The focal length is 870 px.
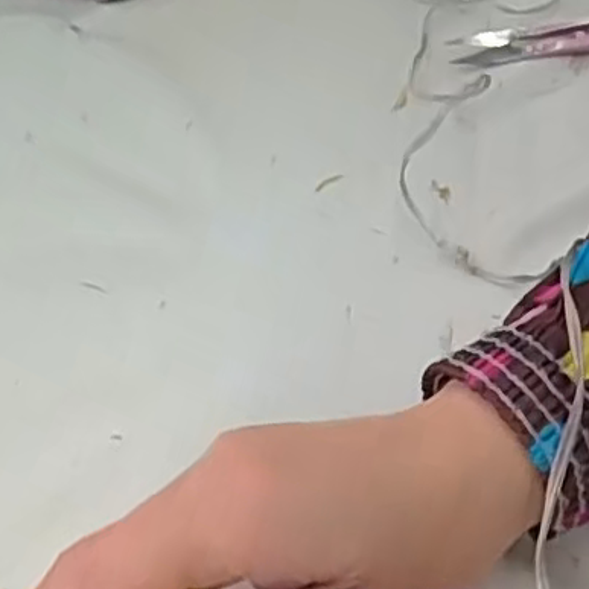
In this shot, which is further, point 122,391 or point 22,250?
point 22,250

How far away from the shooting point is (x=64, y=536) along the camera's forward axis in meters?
0.30

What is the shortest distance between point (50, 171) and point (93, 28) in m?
0.13

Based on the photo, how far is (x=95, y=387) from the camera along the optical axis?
13.28 inches

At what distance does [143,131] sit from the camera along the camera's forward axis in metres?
0.44

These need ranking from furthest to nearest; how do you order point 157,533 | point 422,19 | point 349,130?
1. point 422,19
2. point 349,130
3. point 157,533

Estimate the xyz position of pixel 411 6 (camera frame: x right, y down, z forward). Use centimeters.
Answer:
(6.8, -16.6, 49.2)

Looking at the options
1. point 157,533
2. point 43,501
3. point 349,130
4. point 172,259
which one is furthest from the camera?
point 349,130

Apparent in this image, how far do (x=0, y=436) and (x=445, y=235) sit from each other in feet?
0.61

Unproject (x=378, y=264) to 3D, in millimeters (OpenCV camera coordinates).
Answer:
(35, -13, 359)

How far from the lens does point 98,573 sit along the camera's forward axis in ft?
0.63

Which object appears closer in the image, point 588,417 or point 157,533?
point 157,533

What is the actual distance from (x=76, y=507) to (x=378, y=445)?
0.436 feet

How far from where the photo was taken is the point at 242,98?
0.45 meters

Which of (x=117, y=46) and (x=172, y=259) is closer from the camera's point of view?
(x=172, y=259)

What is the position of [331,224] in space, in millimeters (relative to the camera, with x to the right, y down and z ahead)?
(16, -31, 377)

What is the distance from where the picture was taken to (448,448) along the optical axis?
22.3 centimetres

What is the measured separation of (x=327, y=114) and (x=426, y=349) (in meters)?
0.16

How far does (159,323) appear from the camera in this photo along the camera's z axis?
0.35 m

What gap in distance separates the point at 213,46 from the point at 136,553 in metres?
0.37

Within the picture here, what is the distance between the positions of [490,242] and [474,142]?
66 millimetres

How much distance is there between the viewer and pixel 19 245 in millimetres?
395

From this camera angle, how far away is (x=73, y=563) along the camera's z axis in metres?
0.19
